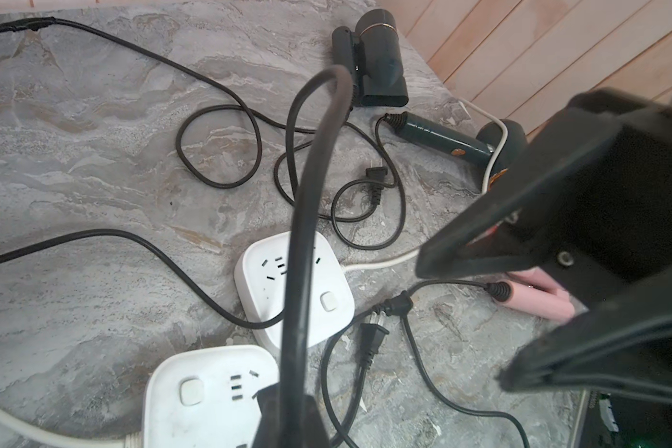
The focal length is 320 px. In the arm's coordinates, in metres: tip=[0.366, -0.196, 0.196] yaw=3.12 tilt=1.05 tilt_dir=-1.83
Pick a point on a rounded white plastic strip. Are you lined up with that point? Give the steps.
Rounded white plastic strip: pixel (127, 444)
Where the gripper would land if lowered straight down: (205, 423)
Error right in the image ≈ -0.046 m
Error up in the image ≈ -0.011 m
Image right, in the arm's axes = (cos(yaw), sin(yaw)) = (cos(3.12), sin(3.12)) = (-1.000, 0.022)
Image up, in the arm's axes = (-sin(yaw), cos(yaw)) = (-0.022, -1.000)
Move = error right × image right + error up × image up = -0.046 × (-1.000, 0.022) + (-0.011) × (-0.022, -1.000) = (0.046, 0.010) m
Goal = tip + move = (0.366, -0.196) + (0.046, 0.010) = (0.412, -0.186) m
Length of the move = √(0.046² + 0.010²) = 0.047 m
Lined up (within 0.02 m)? 0.047 ≥ 0.02, so no
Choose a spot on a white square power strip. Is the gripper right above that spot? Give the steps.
White square power strip: pixel (262, 264)
Where the gripper would land if lowered straight down: (205, 423)
Error right in the image ≈ 0.033 m
Error up in the image ≈ 0.112 m
Image right, in the arm's axes = (cos(yaw), sin(yaw)) = (cos(3.12), sin(3.12)) = (-1.000, 0.022)
Image up, in the arm's axes = (-sin(yaw), cos(yaw)) = (-0.022, -1.000)
Move = error right × image right + error up × image up = 0.033 × (-1.000, 0.022) + 0.112 × (-0.022, -1.000) = (-0.035, -0.111) m
Goal = tip + move = (0.366, -0.196) + (-0.035, -0.111) = (0.331, -0.307) m
Length of the move = √((-0.035)² + (-0.111)²) = 0.116 m
Lined up (within 0.02 m)? 0.116 ≥ 0.02, so no
